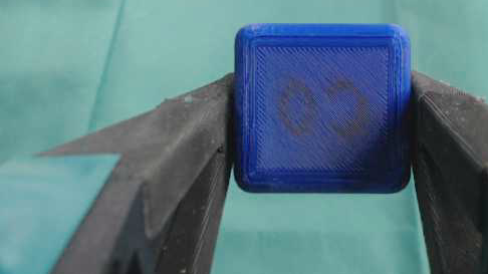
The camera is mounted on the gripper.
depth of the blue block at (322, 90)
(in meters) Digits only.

0.151

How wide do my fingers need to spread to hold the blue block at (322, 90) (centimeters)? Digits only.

4.1

